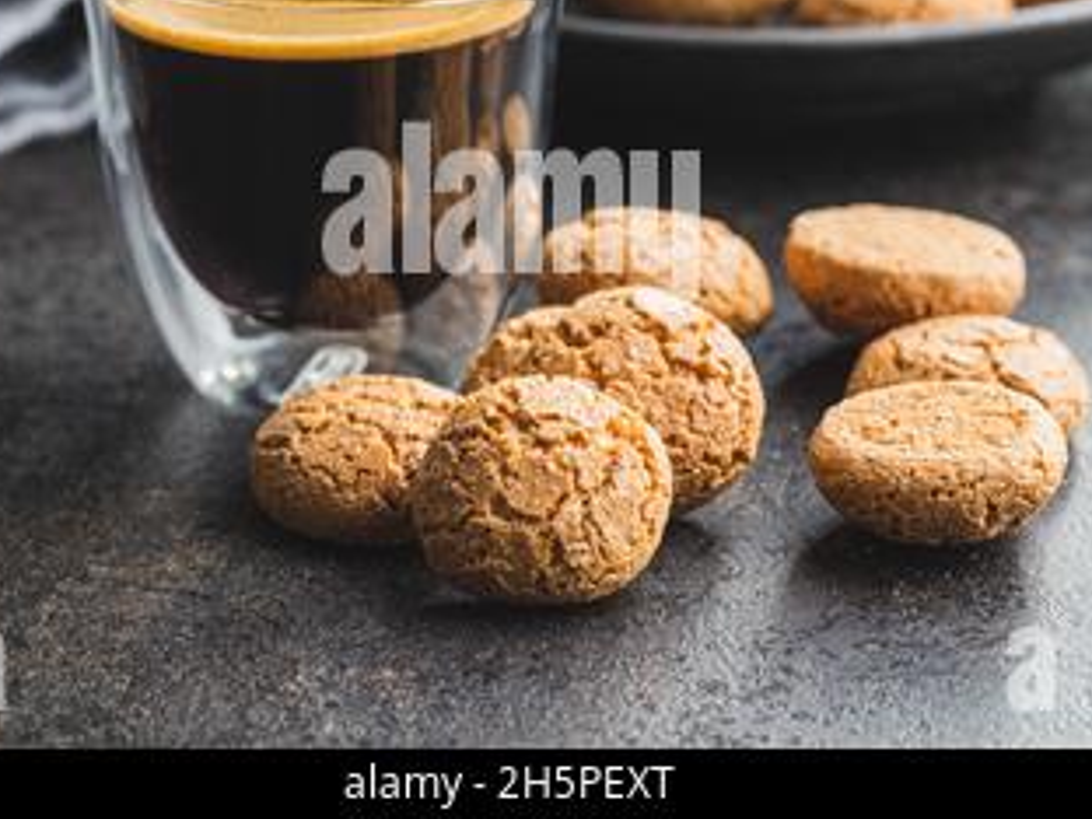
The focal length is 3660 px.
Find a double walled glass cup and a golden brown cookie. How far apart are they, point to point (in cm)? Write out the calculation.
Double walled glass cup: at (320, 117), depth: about 48.4 cm
Golden brown cookie: at (649, 376), depth: about 46.0 cm
Offset across the image: about 5.4 cm
Depth offset = 48.4 - 46.0 = 2.4 cm
Distance = sqrt(offset across the image^2 + depth offset^2) = sqrt(5.4^2 + 2.4^2) = 5.9 cm
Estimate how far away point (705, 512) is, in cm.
47.4
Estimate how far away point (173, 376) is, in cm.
51.2
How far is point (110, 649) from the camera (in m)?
0.445
